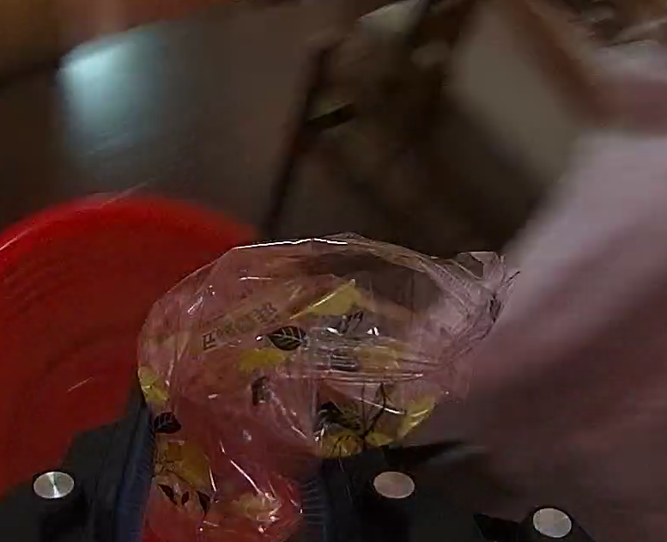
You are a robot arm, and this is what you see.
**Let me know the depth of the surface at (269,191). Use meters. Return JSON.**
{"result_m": 1.098}

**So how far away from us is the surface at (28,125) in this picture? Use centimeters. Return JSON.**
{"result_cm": 101.9}

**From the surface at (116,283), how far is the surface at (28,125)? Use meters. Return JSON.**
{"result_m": 0.959}

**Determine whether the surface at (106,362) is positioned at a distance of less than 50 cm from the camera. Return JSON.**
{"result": true}

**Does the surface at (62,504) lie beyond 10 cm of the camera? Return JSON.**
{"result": false}

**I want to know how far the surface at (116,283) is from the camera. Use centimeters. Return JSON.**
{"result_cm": 30.7}

